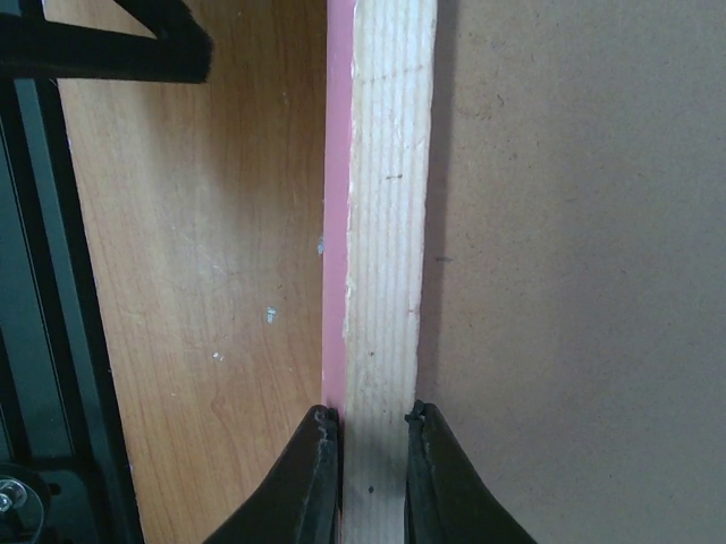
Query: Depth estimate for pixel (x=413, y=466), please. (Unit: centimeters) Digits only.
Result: 6.5
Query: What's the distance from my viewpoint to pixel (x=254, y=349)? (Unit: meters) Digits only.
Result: 0.207
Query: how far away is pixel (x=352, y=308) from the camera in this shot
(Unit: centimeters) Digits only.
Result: 8.1
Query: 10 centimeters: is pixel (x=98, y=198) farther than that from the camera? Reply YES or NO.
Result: YES
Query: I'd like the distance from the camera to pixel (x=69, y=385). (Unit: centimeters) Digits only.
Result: 20.8
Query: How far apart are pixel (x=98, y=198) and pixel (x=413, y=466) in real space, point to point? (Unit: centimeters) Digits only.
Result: 18.7
